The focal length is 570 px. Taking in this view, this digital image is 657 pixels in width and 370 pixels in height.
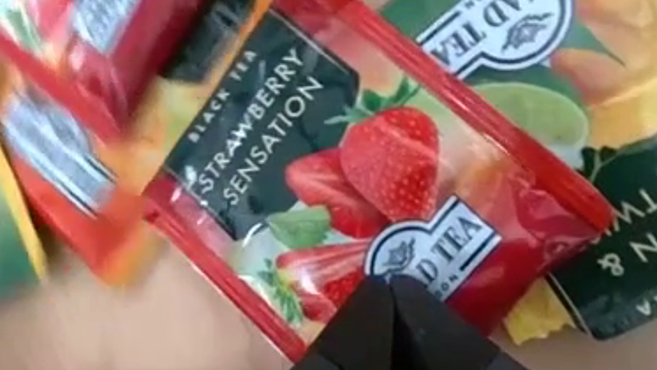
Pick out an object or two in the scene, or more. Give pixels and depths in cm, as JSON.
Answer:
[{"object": "red strawberry sachet", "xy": [374, 164], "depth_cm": 10.4}, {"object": "lemon-lime sachet", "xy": [656, 129], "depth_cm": 9.2}]

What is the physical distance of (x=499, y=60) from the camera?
0.323 ft

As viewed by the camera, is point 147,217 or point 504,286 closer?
point 504,286

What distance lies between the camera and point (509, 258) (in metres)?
0.095

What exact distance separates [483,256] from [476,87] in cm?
2.9

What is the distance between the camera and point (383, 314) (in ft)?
0.280

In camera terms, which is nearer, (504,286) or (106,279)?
(504,286)

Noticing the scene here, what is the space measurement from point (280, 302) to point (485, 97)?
0.054m

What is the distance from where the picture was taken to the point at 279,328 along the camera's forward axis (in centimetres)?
11.1

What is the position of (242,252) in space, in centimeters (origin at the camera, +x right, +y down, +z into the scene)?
(-1.7, 1.4, 11.4)

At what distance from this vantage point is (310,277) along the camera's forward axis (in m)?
0.109

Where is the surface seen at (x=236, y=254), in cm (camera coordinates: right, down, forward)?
(-1.8, 1.4, 11.4)

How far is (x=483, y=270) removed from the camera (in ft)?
0.318

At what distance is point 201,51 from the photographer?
0.119 meters

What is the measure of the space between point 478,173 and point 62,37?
88mm

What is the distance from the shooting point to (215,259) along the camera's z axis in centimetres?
11.6

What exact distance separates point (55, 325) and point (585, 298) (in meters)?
0.116

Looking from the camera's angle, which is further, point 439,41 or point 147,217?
point 147,217
